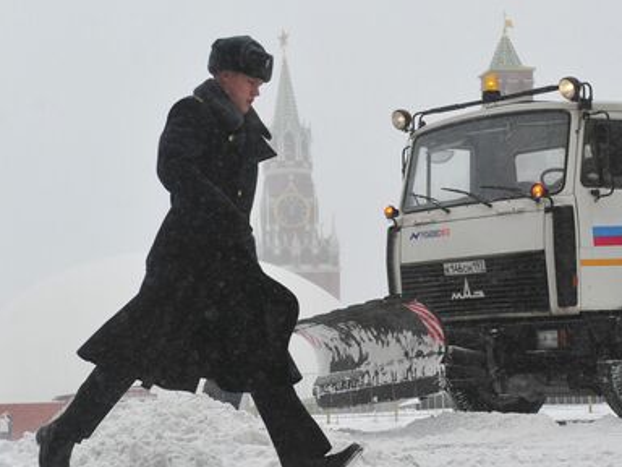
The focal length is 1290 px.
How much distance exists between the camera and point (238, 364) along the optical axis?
5135 millimetres

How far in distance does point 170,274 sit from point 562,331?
21.2 feet

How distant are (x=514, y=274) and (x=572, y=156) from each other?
1130mm

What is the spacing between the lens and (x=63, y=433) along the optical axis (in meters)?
5.11

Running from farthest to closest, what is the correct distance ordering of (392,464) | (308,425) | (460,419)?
1. (460,419)
2. (392,464)
3. (308,425)

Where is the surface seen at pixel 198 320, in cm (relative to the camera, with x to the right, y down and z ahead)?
(-45, 35, 519)

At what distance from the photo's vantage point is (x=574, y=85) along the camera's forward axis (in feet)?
36.2

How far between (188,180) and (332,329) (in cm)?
655

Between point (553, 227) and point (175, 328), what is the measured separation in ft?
20.8

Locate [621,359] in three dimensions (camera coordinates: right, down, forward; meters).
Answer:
(2.66, 1.08, 10.97)

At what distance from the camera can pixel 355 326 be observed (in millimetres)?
11457

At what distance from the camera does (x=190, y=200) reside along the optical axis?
16.9 ft

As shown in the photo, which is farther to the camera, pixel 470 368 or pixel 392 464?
pixel 470 368

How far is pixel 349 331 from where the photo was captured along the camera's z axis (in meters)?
11.5

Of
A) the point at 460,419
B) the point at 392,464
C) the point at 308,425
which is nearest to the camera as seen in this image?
the point at 308,425

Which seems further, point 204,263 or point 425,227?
point 425,227

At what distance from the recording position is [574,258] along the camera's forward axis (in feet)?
35.5

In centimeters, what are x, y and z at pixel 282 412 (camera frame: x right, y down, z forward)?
(-11, 71, 511)

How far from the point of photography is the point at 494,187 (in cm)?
1137

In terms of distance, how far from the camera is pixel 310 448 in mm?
5111

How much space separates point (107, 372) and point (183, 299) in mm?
418

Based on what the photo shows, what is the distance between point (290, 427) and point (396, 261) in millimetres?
7172
